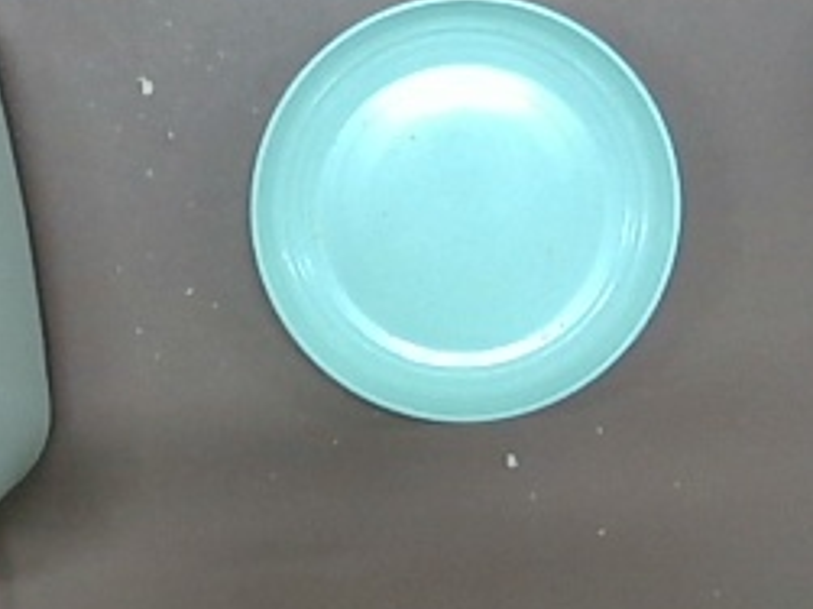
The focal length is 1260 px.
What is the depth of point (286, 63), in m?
0.600
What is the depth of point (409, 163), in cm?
59.8
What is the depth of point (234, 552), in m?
0.627
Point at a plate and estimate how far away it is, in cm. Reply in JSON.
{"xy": [471, 183], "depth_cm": 59.9}
